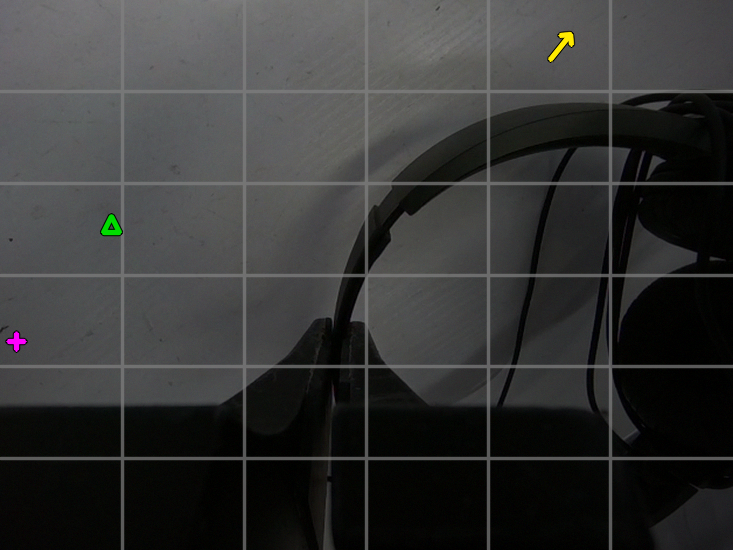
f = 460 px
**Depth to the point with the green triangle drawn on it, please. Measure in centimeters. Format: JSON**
{"estimate_cm": 13.9}

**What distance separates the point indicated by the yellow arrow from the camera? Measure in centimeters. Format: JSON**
{"estimate_cm": 15.9}

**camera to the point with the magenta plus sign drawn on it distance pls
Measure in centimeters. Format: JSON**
{"estimate_cm": 14.6}

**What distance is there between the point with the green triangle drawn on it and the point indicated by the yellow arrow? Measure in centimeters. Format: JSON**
{"estimate_cm": 16.5}

